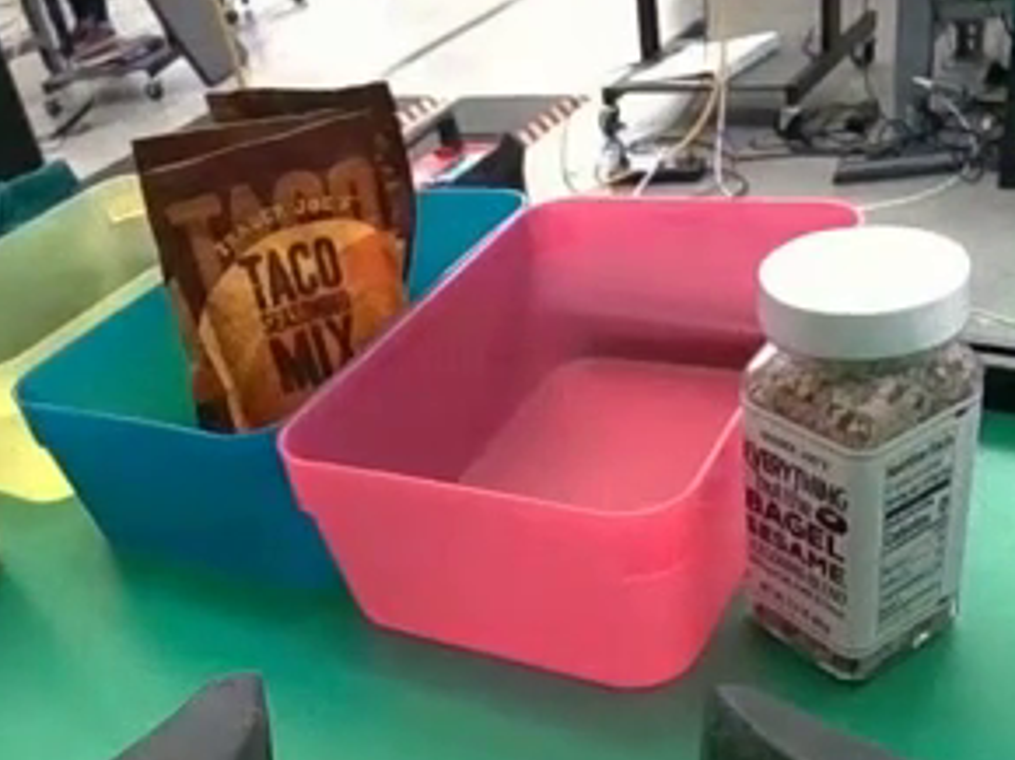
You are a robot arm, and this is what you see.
Tell me how long the white-lidded jar is, end to end. Roughly is fine.
11 centimetres
Confirm or deny: the white-lidded jar is wider than 3 centimetres.
yes
What depth does the camera see the white-lidded jar at? Roughly is fine.
26 centimetres
depth from camera for the pink tray @ column 509, row 457
Roughly is fine.
42 centimetres
